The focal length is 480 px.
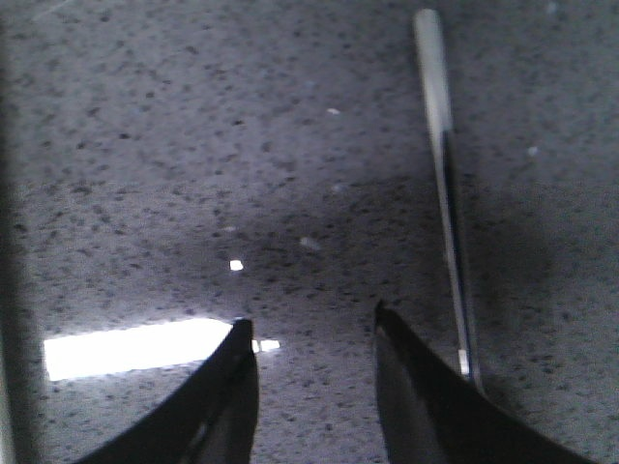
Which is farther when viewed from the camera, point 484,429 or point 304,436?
point 304,436

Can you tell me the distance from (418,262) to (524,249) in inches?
1.54

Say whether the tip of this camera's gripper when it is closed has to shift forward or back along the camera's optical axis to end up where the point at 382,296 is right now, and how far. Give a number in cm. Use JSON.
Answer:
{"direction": "forward", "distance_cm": 6.0}

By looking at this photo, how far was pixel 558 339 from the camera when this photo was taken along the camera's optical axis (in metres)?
0.177

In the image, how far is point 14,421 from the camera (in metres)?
0.176

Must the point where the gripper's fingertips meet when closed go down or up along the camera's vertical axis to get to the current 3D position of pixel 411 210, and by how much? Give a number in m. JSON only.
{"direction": "up", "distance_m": 0.036}

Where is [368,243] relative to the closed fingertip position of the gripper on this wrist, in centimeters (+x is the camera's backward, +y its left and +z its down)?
(-5.9, -2.0, -2.4)

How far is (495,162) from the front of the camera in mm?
175

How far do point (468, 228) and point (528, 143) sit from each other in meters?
0.038

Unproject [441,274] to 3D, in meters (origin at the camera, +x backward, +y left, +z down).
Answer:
(-0.176, -0.050, 0.020)

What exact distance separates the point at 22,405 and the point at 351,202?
0.466 feet

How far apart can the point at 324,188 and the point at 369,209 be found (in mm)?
18

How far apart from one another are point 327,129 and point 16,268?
0.124 m

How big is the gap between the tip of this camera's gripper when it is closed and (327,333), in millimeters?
61

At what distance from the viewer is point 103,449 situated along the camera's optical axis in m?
0.066

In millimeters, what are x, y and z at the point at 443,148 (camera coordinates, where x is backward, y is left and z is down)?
(-172, -49, -26)

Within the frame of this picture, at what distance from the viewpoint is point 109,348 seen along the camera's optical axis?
17.6 cm

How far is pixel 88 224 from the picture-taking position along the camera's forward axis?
174 mm

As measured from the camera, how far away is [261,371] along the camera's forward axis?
177 mm

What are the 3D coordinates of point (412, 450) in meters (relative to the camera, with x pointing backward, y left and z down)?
(-0.079, -0.018, 0.038)

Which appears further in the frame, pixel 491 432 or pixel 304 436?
pixel 304 436

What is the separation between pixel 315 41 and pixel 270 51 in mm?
17

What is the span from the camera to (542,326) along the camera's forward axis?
17.7cm

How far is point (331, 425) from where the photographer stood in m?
0.178

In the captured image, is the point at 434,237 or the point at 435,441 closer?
the point at 435,441
